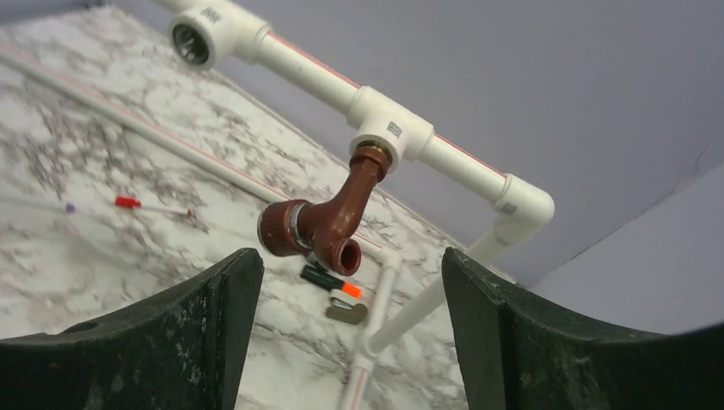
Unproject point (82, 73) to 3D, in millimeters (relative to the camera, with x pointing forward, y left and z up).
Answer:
(676, 521, 248)

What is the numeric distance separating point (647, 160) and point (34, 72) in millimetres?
1032

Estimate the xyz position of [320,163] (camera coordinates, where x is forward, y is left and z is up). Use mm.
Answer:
(797, 94, 94)

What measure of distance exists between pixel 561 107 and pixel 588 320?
60.9cm

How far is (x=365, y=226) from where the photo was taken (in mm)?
741

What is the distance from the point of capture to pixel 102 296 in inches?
18.48

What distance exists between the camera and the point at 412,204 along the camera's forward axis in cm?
82.8

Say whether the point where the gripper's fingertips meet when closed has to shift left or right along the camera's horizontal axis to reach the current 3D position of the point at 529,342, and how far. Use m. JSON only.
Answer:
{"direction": "right", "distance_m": 0.036}

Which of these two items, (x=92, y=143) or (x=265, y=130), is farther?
(x=265, y=130)

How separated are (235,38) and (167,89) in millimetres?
580

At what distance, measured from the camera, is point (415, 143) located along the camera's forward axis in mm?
277

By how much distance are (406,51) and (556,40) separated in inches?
9.12

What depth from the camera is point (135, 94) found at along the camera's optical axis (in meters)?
0.697

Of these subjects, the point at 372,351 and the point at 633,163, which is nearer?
the point at 372,351

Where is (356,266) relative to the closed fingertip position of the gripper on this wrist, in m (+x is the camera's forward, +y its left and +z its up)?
(0.051, -0.001, -0.013)

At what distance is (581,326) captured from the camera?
2.74 inches

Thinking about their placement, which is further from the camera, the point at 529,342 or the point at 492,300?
the point at 492,300

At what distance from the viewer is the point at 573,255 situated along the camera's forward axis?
742mm

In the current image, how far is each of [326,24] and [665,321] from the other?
695 millimetres

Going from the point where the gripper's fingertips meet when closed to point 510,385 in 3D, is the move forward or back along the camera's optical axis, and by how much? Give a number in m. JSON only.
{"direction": "back", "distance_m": 0.072}

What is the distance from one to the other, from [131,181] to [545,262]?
79.3 cm

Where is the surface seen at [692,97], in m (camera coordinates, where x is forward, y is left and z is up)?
(0.517, -0.464, 0.154)

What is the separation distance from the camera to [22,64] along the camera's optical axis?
629 millimetres

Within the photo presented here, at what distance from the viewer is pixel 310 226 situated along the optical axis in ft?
0.719

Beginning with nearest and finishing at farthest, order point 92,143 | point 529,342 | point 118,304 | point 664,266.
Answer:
point 529,342
point 118,304
point 664,266
point 92,143

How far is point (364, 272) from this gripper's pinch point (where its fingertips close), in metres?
0.529

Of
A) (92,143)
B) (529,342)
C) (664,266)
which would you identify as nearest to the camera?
(529,342)
